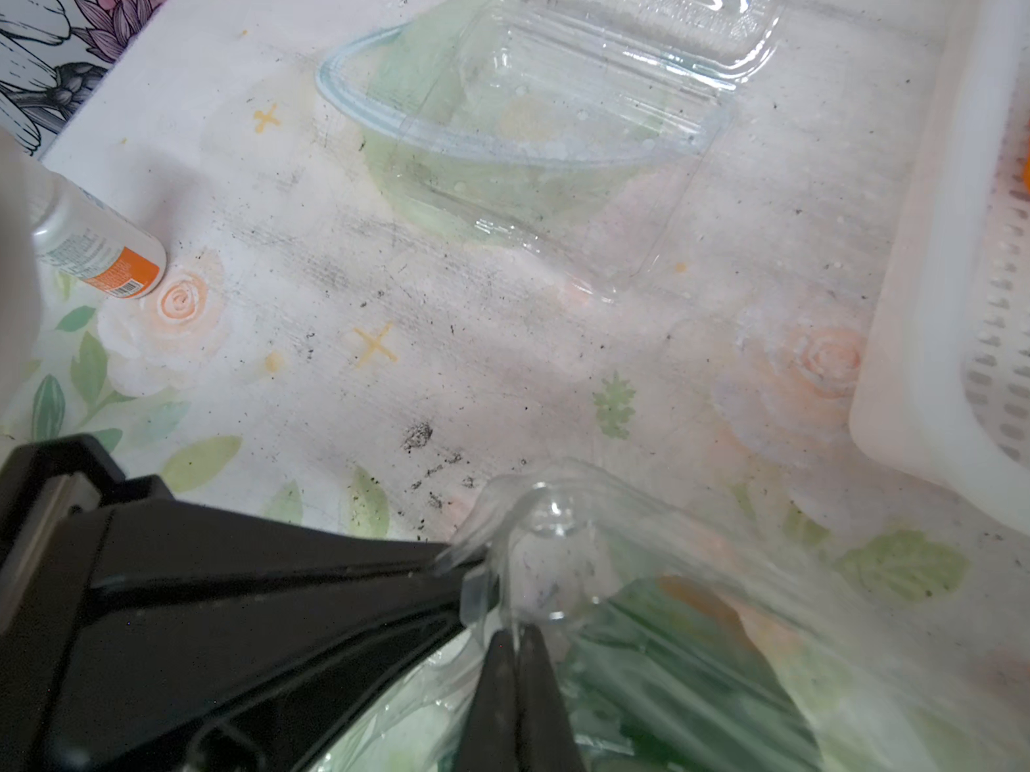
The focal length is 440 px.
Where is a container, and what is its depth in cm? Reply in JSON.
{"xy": [88, 239], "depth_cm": 23.7}
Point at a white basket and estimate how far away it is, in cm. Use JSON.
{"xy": [1004, 401], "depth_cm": 20.0}
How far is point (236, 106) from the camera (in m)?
0.305
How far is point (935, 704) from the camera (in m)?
0.183
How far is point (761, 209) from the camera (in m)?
0.240
